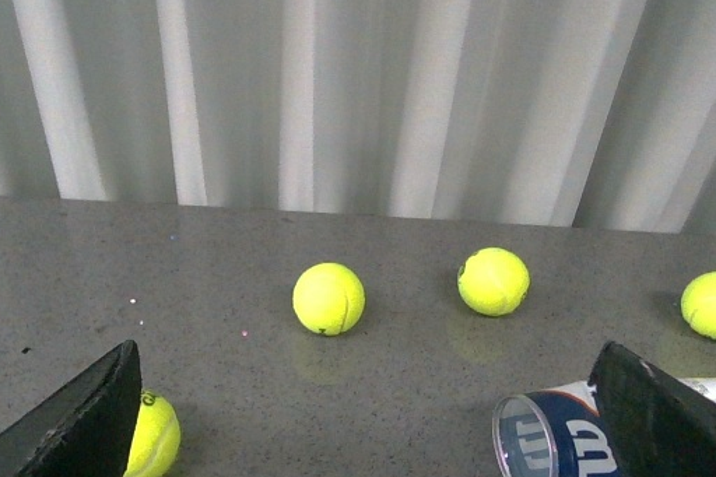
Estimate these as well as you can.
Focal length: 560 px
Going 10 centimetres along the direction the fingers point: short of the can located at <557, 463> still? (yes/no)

Yes.

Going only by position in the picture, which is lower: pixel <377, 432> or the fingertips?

Pixel <377, 432>.

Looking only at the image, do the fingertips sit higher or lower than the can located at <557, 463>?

Higher.

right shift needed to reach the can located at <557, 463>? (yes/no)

Yes.

